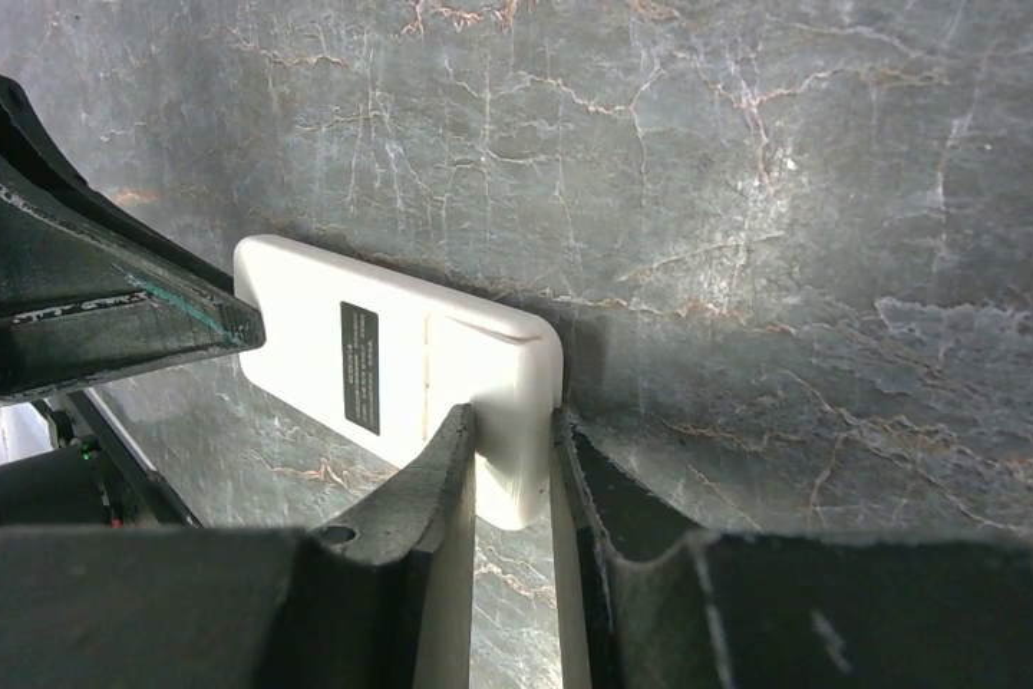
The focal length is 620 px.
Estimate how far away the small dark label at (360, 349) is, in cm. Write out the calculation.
True size: about 3.5 cm
Opposite edges: (359, 307), (363, 426)
Size in the image = sqrt((363 - 359)^2 + (426 - 307)^2) = 119 px
Distance from the camera = focal length * true size / size in the image = 620 * 3.5 / 119 = 18.2 cm
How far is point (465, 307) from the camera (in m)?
0.15
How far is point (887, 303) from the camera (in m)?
0.10
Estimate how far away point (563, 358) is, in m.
0.15
